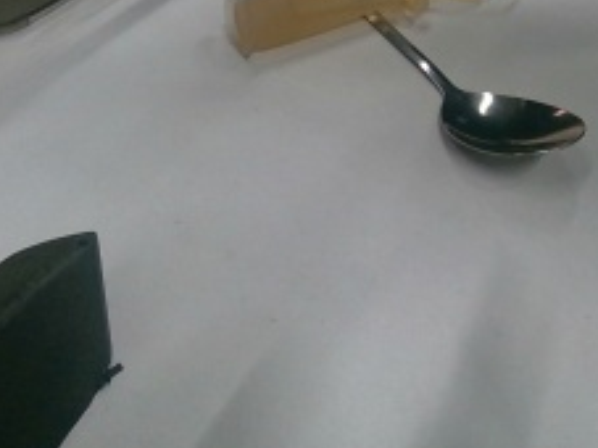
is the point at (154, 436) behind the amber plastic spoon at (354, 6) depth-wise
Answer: No.
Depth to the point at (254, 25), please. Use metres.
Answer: 0.200 m.
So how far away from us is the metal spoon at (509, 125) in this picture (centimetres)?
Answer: 17.1 cm.
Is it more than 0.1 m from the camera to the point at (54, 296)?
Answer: No.
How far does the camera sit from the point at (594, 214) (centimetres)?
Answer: 17.0 cm.
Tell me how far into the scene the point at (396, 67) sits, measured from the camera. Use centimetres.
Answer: 20.7 cm.
